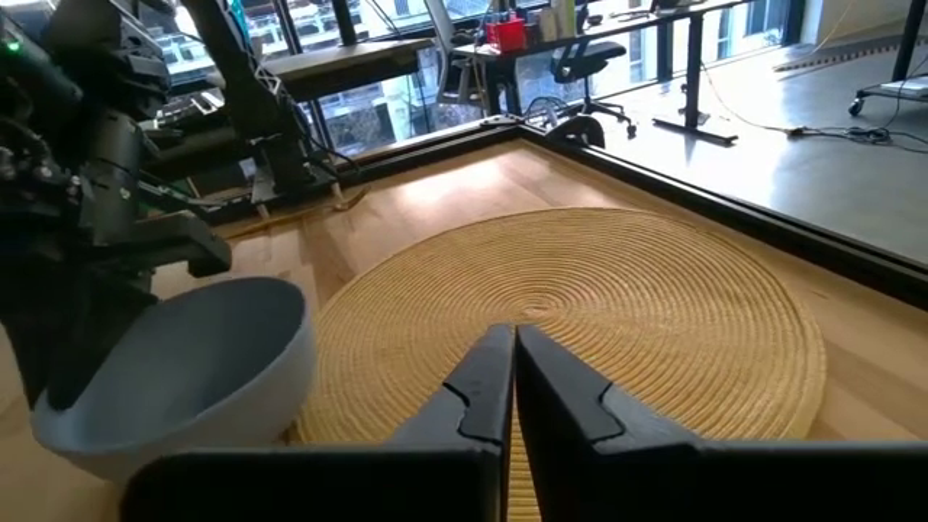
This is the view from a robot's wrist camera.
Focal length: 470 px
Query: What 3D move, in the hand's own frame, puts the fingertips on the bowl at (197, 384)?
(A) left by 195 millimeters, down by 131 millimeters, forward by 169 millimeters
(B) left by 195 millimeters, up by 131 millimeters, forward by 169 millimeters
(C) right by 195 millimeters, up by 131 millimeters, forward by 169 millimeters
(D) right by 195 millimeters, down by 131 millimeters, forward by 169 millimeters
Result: A
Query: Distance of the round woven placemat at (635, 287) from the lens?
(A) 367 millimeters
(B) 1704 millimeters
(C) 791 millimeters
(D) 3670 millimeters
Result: A
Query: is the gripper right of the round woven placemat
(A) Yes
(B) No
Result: B
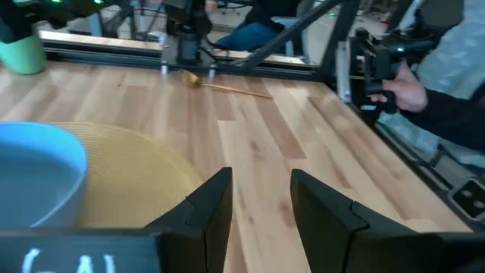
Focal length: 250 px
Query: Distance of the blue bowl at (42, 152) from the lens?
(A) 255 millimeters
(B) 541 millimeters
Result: A
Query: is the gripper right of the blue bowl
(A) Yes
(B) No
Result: A
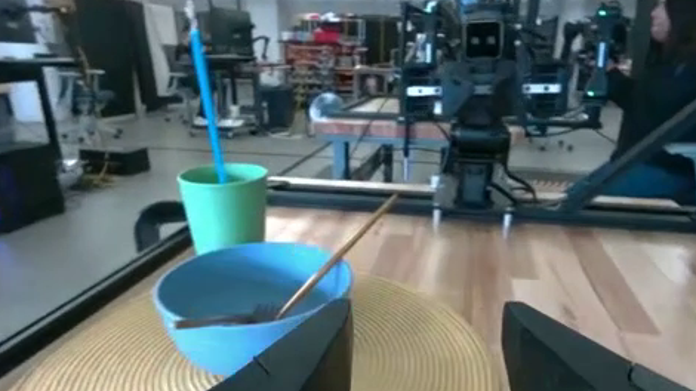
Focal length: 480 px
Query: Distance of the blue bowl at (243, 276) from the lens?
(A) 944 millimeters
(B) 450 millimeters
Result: B
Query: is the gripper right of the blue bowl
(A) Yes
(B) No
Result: A
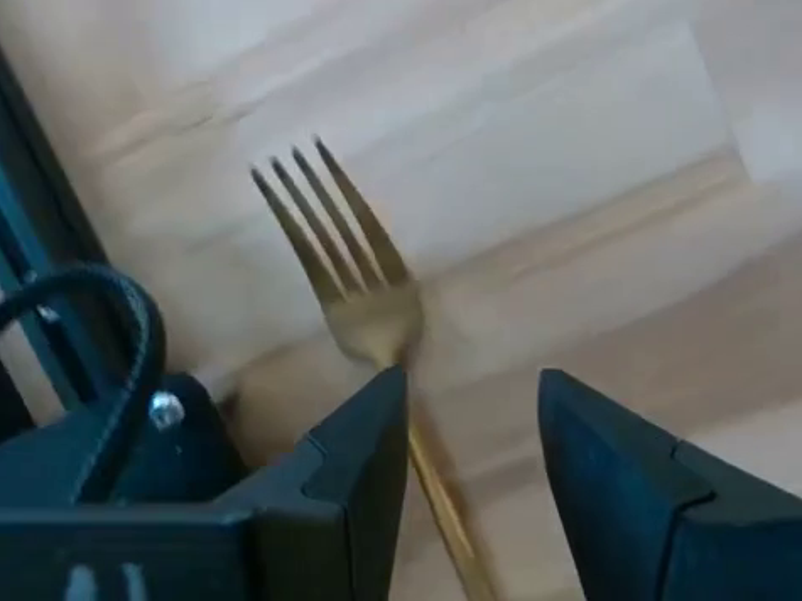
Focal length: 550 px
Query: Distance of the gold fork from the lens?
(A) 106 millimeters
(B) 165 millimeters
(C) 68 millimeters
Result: B
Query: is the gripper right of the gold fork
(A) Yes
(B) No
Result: A
